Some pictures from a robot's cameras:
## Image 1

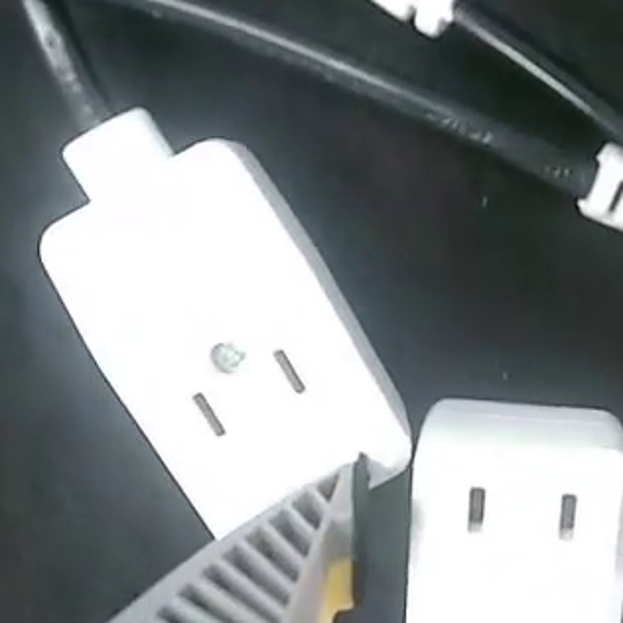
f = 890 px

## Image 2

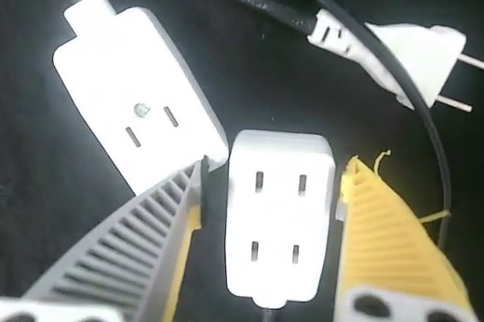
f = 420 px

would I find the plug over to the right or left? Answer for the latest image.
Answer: left
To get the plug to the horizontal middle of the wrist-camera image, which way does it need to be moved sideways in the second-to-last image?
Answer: right
